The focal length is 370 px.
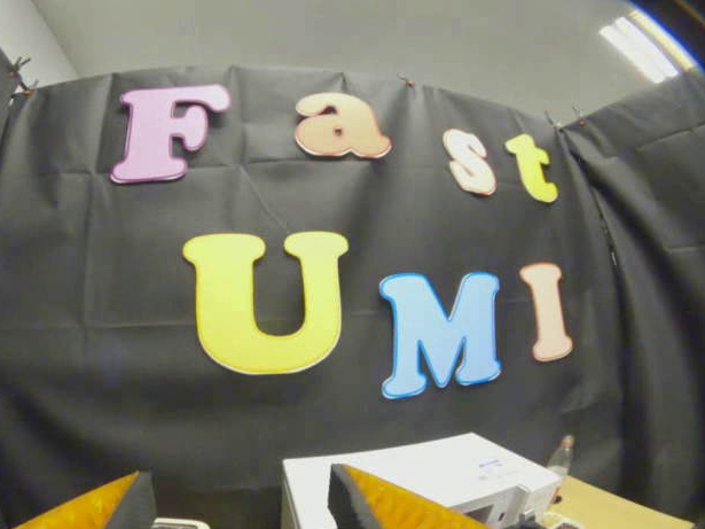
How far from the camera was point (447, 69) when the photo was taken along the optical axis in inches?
83.55

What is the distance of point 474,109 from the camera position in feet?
3.781

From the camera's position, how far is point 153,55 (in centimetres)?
171.0

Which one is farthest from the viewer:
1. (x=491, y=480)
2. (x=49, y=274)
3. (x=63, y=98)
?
(x=63, y=98)

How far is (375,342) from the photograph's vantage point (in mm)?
793

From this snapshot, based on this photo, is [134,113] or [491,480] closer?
[491,480]

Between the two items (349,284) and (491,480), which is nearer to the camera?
(491,480)

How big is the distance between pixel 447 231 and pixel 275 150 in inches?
19.17

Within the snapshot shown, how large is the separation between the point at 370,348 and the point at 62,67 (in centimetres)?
238.2

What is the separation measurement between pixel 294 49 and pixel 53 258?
2.042m

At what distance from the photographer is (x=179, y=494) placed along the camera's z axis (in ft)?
1.771

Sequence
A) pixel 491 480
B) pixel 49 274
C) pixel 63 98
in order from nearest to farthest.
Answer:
pixel 491 480 < pixel 49 274 < pixel 63 98

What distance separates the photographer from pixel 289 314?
0.744 m

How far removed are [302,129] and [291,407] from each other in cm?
75.3

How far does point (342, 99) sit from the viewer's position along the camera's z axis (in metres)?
0.956

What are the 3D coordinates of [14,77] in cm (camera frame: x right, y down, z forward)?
(-89.8, -71.7, 60.4)

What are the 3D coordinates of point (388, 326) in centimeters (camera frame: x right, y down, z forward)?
(8.4, 15.3, 81.6)

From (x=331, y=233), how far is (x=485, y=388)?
593 mm

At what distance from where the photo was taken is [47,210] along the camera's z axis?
59.8cm

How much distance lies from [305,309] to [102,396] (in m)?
0.465

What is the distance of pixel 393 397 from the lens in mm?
776

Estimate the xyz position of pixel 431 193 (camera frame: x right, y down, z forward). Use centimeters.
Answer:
(22.1, -21.5, 96.1)

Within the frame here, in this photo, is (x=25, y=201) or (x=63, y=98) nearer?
(x=25, y=201)
